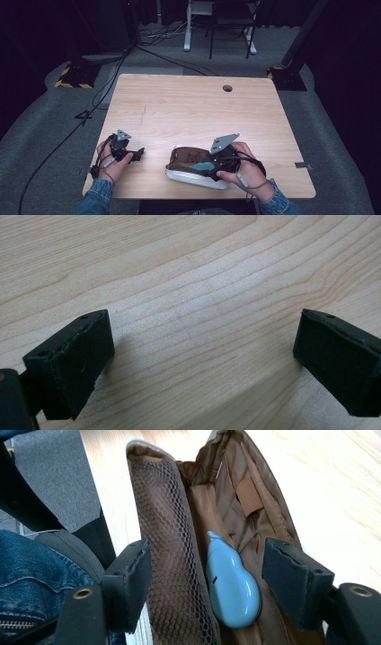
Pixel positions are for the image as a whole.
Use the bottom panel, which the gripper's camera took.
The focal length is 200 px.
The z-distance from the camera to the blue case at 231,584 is 163 mm.
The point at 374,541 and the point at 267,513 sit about 166 mm from each other.
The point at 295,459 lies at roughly 243 mm from the camera.
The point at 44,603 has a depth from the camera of 191 mm.
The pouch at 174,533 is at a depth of 152 mm.
